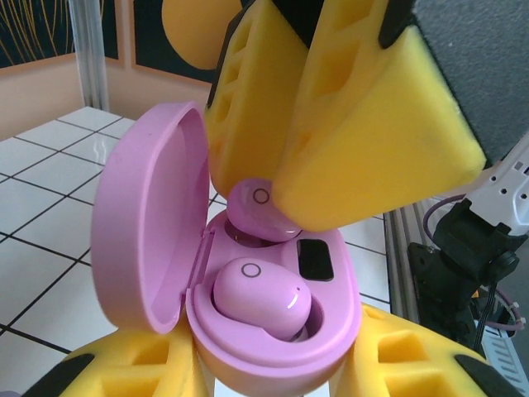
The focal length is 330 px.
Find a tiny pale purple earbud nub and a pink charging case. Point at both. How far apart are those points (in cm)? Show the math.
Tiny pale purple earbud nub: at (252, 211), depth ≈ 8.3 cm
Pink charging case: at (159, 258), depth ≈ 7.8 cm
Offset in the image plane ≈ 2.5 cm
Depth offset = 8.3 - 7.8 = 0.5 cm
Straight-line distance = √(offset in the image plane² + depth offset²) = √(2.5² + 0.5²) = 2.5 cm
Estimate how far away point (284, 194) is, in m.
0.067
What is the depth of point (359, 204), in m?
0.067
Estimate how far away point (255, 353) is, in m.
0.062
